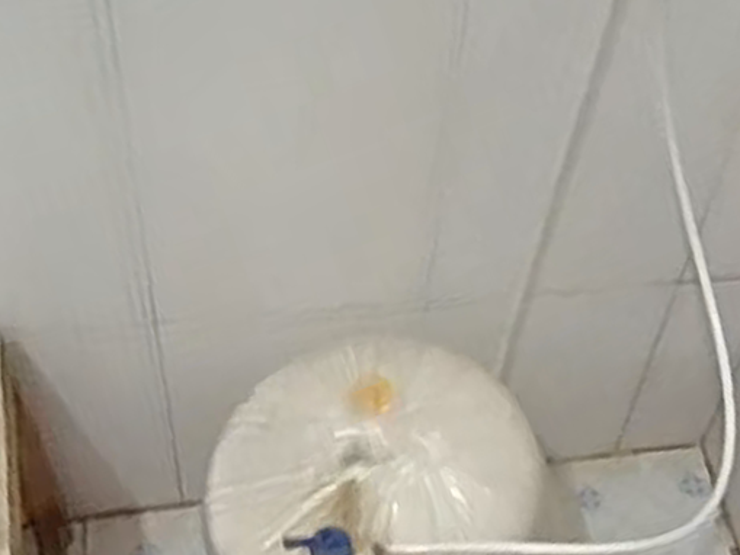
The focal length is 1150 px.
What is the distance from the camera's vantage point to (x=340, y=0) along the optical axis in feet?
2.211

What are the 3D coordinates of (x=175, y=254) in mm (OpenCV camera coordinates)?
(-134, -15, 813)

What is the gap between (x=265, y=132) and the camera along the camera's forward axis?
750 millimetres

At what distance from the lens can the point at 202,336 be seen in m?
0.875

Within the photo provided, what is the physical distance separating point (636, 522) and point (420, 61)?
20.52 inches

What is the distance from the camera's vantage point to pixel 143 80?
0.690 metres

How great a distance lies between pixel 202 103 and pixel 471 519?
0.299 meters

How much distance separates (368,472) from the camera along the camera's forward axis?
2.189 feet

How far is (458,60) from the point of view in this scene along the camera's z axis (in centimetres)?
71.5

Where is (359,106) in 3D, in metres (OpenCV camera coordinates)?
(-0.005, -0.109, 0.745)

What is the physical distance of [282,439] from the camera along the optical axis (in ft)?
2.299

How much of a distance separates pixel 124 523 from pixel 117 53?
48.8 centimetres

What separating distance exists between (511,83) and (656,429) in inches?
16.95

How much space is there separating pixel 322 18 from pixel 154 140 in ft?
0.433

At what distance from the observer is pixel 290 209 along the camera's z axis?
0.806 metres

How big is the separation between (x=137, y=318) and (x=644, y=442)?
0.476m

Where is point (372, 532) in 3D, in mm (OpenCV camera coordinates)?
(2, 145, 652)

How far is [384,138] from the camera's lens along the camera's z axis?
0.769 metres
